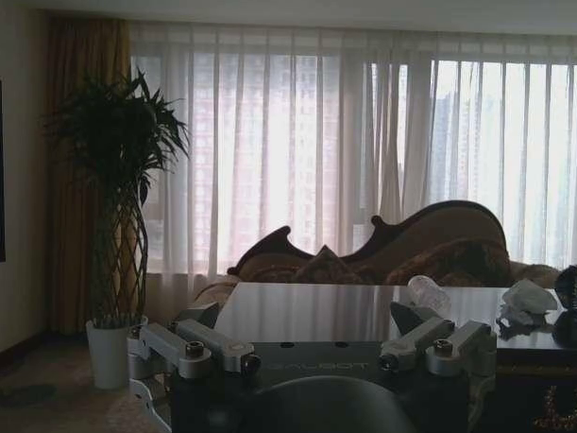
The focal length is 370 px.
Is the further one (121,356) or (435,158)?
(435,158)

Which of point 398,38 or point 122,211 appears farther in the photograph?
point 398,38

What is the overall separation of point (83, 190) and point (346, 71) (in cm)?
209.6

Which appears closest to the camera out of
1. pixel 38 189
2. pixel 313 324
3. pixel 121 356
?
pixel 313 324

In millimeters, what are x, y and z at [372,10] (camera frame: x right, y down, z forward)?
(528, -1293, 2342)

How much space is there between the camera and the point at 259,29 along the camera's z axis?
108.86 inches

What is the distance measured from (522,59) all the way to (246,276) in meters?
2.648

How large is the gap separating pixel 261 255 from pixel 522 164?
84.88 inches

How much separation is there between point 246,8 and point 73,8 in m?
1.147

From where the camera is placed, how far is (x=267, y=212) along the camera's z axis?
2.814m

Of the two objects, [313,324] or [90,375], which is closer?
[313,324]

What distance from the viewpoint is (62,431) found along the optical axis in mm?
1604

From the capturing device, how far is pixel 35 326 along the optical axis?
2508 millimetres

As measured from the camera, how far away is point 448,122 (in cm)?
284.7

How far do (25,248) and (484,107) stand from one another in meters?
3.431

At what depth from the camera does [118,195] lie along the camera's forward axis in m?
2.055

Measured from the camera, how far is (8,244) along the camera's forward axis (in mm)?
2253

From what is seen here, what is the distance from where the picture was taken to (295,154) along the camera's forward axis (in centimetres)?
280.6

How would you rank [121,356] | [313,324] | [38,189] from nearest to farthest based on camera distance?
[313,324] → [121,356] → [38,189]

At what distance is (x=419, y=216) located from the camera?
223.8 centimetres

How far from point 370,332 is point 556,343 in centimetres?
30.5

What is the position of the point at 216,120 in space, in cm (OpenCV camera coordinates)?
(-53.6, -71.6, 276.9)

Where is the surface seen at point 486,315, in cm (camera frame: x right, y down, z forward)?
(41.3, 20.6, 76.7)
